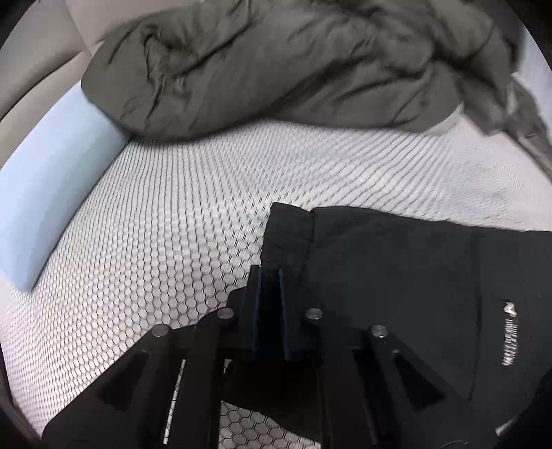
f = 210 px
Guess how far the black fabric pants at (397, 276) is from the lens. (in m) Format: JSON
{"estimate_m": 0.172}
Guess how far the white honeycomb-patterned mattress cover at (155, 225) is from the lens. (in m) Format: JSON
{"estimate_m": 0.223}
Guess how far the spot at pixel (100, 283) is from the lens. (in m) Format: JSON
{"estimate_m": 0.182}
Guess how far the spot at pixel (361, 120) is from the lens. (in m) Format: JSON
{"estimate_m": 0.278}
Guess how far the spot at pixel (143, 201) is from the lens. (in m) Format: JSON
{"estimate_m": 0.245}
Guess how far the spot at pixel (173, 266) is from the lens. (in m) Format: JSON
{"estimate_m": 0.193}
